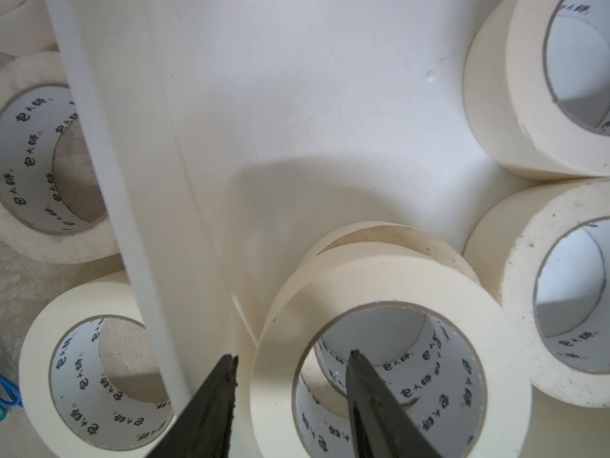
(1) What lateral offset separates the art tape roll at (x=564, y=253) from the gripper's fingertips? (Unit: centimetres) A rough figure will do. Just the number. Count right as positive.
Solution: 18
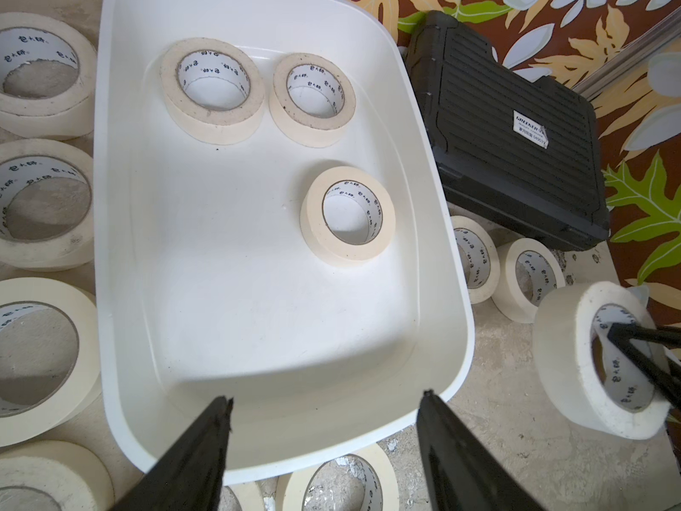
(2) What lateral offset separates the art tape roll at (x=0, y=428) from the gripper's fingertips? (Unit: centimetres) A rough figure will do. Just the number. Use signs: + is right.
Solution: -24
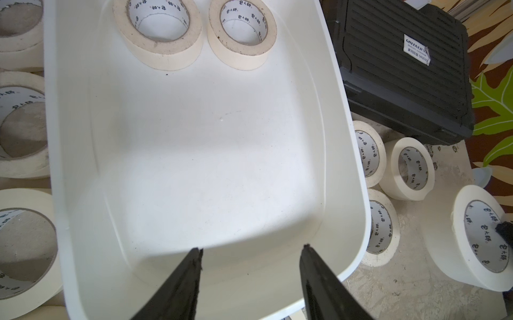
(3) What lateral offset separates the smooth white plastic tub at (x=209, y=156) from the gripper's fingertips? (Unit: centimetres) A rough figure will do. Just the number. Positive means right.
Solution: -7
